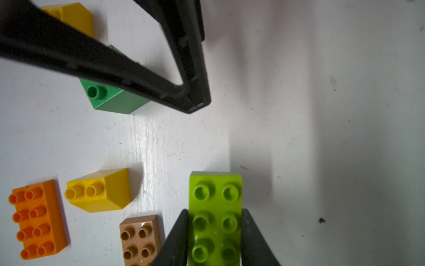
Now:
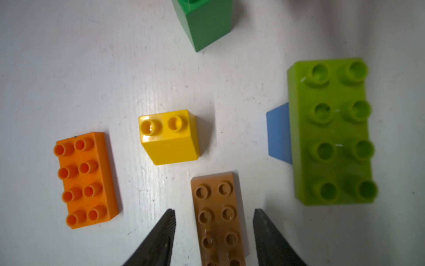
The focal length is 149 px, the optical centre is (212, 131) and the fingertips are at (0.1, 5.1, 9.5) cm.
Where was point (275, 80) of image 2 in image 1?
[193, 140]
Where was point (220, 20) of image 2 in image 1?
[137, 98]
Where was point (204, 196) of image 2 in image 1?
[127, 238]
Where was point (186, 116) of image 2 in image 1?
[103, 182]
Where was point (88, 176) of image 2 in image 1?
[38, 219]
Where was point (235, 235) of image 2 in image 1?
out of view
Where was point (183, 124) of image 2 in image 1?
[98, 191]
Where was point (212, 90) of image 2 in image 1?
[141, 146]
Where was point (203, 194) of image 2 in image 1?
[127, 237]
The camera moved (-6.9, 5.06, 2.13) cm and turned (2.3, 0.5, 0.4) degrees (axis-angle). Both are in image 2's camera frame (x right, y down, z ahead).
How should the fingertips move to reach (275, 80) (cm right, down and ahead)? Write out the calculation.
Match in image 1: (193, 140)
Lens distortion: small
Without the rotation = (193, 140) rotated by (-2.3, -0.5, -0.4) degrees = (192, 146)
Disparity in x = 192 - 275 = -83 px
Pixels from centre = 192 - 212 = -20 px
Depth = (focal length * move right - pixels from centre * move ahead) / disparity = (149 * (-6.9) - (-20) * 2.13) / (-83) = (-1028.1 - (-42.6)) / (-83) = -985.5 / (-83) = 11.9 cm
Right of the camera: about 5.0 cm
Down from the camera: about -3.8 cm
From the fingertips = (right, down, depth) - fingertips = (5.0, -3.8, 11.9) - (0.1, 5.1, 9.5) = (4.9, -8.9, 2.4) cm
Between the fingers? no
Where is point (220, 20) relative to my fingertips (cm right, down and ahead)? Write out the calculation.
Match in image 1: (137, 98)
Lens distortion: small
Without the rotation = (137, 98) rotated by (-2.3, -0.5, -0.4) degrees = (136, 105)
Disparity in y = 105 - 20 = 85 px
Pixels from centre = 105 - 131 = -26 px
Depth = (focal length * move down - pixels from centre * move ahead) / disparity = (149 * 5.06 - (-26) * 2.13) / 85 = (753.94 - (-55.38)) / 85 = 809.32 / 85 = 9.5 cm
Right of the camera: about 0.5 cm
Down from the camera: about -6.6 cm
From the fingertips = (right, down, depth) - fingertips = (0.5, -6.6, 9.5) - (0.1, 5.1, 9.5) = (0.4, -11.7, 0.0) cm
Between the fingers? no
